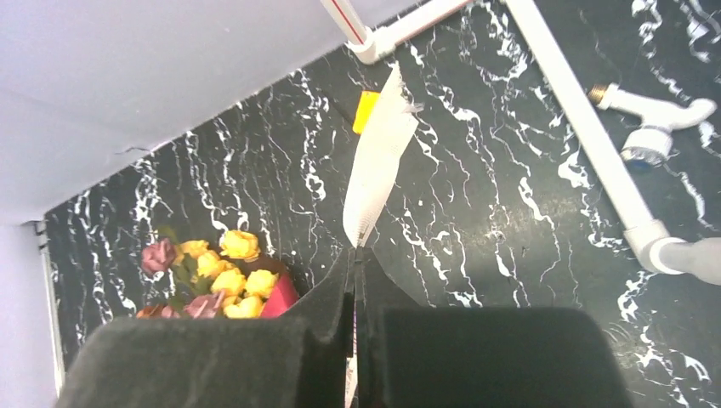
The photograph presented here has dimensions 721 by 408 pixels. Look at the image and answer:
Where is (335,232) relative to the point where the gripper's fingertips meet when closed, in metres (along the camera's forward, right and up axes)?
(0.334, -0.026, -0.015)

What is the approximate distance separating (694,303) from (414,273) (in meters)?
0.275

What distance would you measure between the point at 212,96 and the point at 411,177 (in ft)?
1.047

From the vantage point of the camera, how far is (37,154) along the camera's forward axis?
21.64 inches

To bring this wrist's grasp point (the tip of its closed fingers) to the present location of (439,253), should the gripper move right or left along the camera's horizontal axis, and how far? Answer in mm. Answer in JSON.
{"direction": "right", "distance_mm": 101}

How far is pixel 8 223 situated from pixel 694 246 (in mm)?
1049

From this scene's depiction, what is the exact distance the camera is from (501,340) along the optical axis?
0.032 meters

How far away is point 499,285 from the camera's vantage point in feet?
1.353

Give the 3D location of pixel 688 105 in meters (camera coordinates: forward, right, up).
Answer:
(0.362, 0.325, 0.101)

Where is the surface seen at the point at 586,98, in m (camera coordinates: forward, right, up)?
(0.379, 0.233, 0.114)

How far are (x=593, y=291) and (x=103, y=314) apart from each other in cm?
71.7

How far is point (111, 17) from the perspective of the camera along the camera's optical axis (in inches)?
14.78

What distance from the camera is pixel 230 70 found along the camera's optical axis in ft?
1.648

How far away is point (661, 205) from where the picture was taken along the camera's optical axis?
366mm

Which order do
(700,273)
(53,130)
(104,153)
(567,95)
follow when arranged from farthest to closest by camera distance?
(104,153) → (53,130) → (567,95) → (700,273)

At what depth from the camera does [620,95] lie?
0.370 metres

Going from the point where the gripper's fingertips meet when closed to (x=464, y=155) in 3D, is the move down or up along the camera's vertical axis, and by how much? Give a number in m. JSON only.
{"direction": "up", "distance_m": 0.079}

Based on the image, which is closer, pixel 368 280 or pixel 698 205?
pixel 368 280

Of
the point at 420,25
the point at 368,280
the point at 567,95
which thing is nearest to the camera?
the point at 368,280

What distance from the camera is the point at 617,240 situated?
379 mm

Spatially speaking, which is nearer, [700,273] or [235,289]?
[700,273]

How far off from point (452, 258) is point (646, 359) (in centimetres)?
21.0

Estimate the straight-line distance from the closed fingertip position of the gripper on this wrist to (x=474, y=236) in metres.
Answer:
0.310

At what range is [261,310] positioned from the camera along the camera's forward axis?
1.477 feet

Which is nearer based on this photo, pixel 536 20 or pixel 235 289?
pixel 536 20

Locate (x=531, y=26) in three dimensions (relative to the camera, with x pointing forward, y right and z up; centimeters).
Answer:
(40.4, 18.9, 20.0)

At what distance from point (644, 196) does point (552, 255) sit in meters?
0.106
